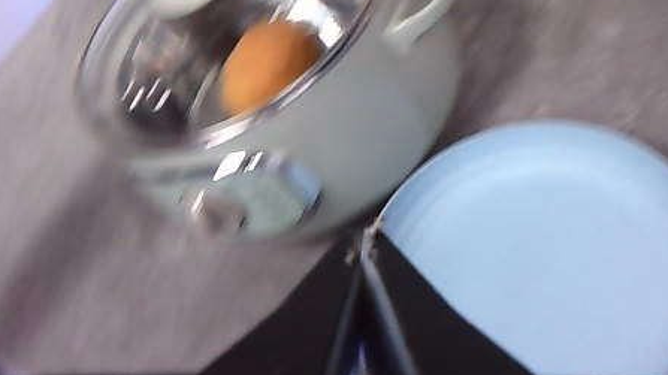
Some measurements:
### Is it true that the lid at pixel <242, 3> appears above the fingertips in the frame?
yes

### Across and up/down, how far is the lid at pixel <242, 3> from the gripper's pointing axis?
left 95 mm, then down 38 mm

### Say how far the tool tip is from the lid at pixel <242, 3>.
433 mm

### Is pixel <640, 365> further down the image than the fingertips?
yes

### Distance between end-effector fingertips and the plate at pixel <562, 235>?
284 mm

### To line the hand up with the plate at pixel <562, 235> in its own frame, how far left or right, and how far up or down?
right 116 mm, then down 132 mm

